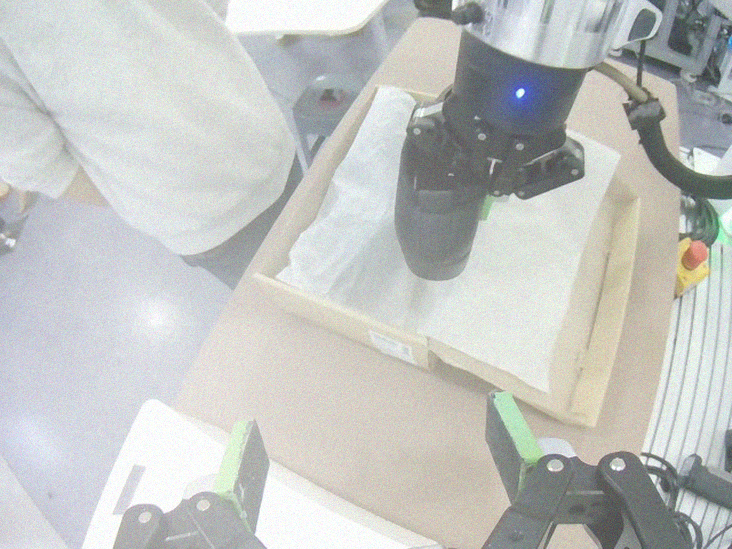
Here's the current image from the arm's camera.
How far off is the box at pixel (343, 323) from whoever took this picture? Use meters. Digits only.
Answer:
0.459
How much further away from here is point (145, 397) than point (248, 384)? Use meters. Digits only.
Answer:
1.086
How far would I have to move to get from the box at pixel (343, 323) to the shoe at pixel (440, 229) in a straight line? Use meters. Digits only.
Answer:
0.195
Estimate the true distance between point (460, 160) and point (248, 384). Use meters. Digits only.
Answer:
0.407
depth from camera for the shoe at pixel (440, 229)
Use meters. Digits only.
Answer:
0.303
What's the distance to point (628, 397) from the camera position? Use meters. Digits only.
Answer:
0.436
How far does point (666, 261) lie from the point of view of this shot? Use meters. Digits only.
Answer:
0.496
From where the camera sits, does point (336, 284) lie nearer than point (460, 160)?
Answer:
nope
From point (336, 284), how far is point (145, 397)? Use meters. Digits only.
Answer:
1.589
